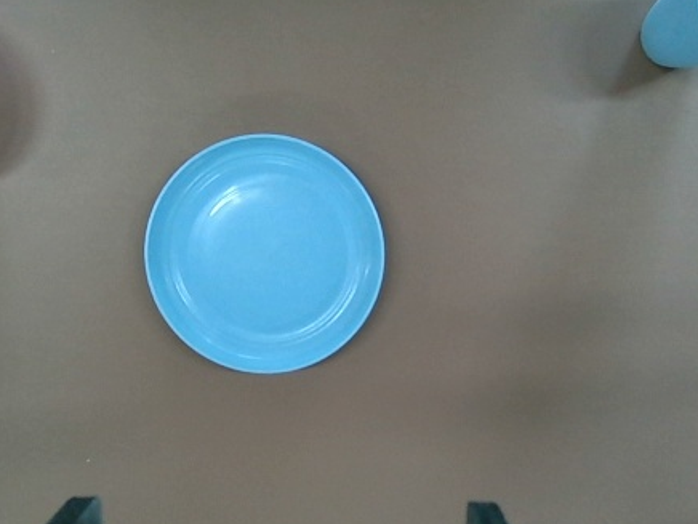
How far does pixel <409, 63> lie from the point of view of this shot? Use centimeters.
about 52.6 cm

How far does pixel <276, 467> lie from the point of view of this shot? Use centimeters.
about 55.5 cm

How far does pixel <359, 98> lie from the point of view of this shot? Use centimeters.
about 52.8 cm

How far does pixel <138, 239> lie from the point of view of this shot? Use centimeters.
about 53.3 cm

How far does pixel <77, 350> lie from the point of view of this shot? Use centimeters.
about 54.0 cm

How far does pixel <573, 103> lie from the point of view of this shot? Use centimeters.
about 53.3 cm

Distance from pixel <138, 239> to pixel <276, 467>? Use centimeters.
about 23.8 cm

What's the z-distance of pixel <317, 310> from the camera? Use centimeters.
about 53.9 cm

